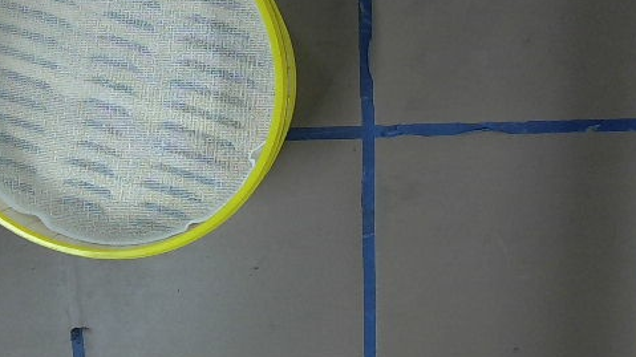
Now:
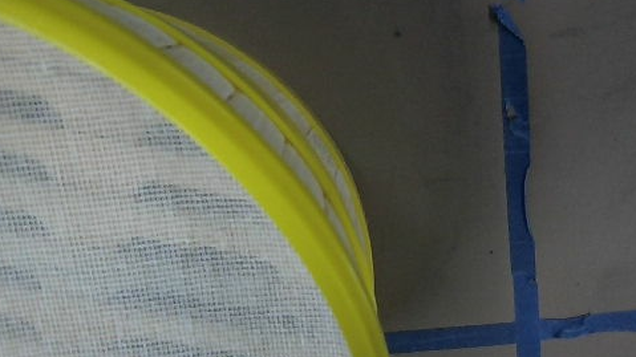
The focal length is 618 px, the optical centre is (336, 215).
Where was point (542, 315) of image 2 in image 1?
[376, 122]
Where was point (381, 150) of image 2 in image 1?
[296, 24]
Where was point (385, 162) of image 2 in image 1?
[297, 31]
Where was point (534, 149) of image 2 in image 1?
[374, 30]
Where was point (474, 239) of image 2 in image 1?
[342, 77]
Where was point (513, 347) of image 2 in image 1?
[360, 140]
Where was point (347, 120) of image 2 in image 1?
[279, 6]
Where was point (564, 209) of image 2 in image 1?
[388, 64]
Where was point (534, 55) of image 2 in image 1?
out of view
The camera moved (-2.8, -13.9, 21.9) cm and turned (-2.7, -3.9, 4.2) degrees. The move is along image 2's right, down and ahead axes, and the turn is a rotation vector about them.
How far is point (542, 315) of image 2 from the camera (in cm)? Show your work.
Same point in image 1: (376, 122)
Lens distortion: small
Corrected for the turn = (376, 122) rotated by (2.7, 3.9, -4.2) degrees = (411, 87)
Shift in y = 87 − 315 = -228 px
Pixels from centre = 87 − 215 = -128 px
Depth = (focal length × move down − pixels from centre × move ahead) / shift = (618 × (-13.9) − (-128) × 21.9) / (-228) = (-8590.2 − (-2803.2)) / (-228) = -5787 / (-228) = 25.4 cm
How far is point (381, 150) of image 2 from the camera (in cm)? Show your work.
Same point in image 1: (296, 24)
Lens distortion: small
Corrected for the turn = (296, 24) rotated by (2.7, 3.9, -4.2) degrees = (323, -6)
Shift in y = -6 − 150 = -156 px
Pixels from centre = -6 − 215 = -221 px
Depth = (focal length × move down − pixels from centre × move ahead) / shift = (618 × (-13.9) − (-221) × 21.9) / (-156) = (-8590.2 − (-4839.9)) / (-156) = -3750.3 / (-156) = 24.0 cm
